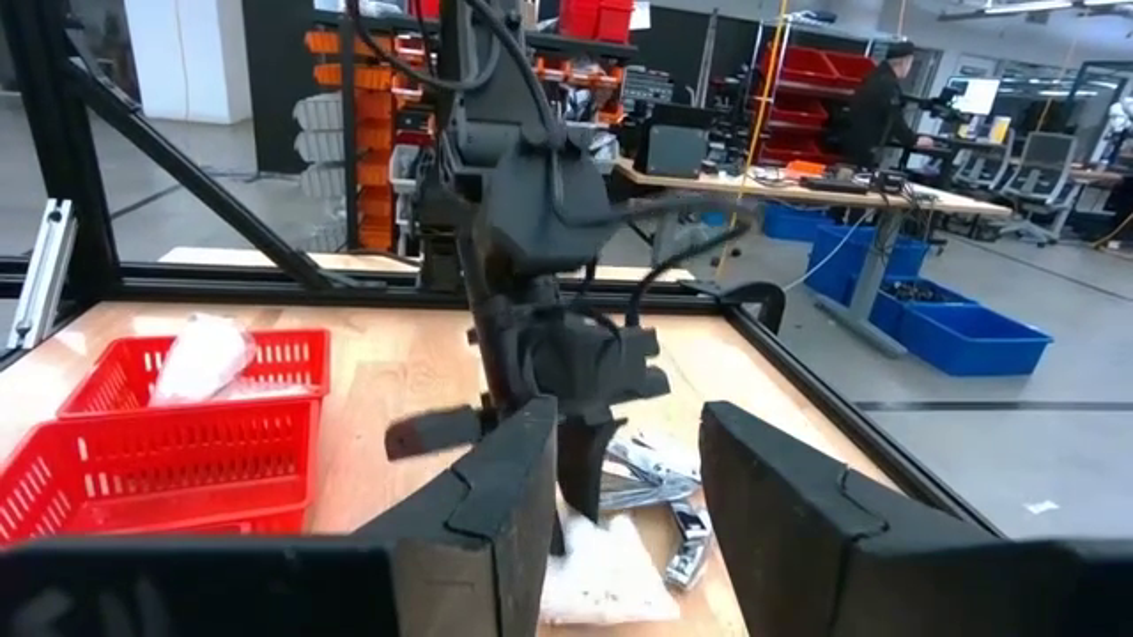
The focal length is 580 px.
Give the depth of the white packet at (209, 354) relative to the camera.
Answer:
~15.3 inches
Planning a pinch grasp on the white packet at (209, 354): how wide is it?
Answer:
~1.7 inches
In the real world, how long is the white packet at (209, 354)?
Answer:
~2.7 inches
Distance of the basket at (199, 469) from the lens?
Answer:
~14.9 inches
